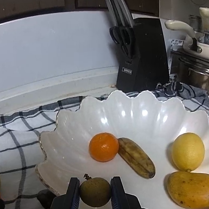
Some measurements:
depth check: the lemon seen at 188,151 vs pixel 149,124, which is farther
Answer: pixel 149,124
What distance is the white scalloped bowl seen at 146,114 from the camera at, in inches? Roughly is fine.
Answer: 13 in
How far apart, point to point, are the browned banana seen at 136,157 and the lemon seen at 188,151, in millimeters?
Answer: 76 mm
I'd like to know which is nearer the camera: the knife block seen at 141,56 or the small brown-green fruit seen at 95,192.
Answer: the small brown-green fruit
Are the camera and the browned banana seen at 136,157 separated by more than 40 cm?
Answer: no
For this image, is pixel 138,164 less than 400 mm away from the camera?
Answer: yes
